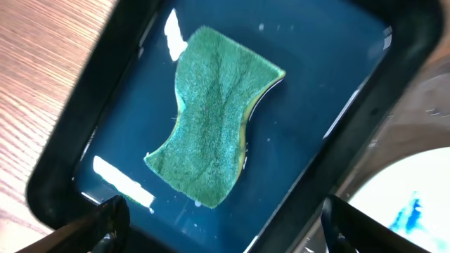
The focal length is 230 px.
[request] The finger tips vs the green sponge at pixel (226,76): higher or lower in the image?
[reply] In the image, the finger tips appear lower than the green sponge at pixel (226,76).
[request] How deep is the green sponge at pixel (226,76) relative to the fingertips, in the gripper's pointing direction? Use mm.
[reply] 85 millimetres from the fingertips.
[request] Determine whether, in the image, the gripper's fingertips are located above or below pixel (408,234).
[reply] In the image, the gripper's fingertips are above pixel (408,234).
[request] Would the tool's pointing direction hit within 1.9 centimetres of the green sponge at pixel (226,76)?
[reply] no
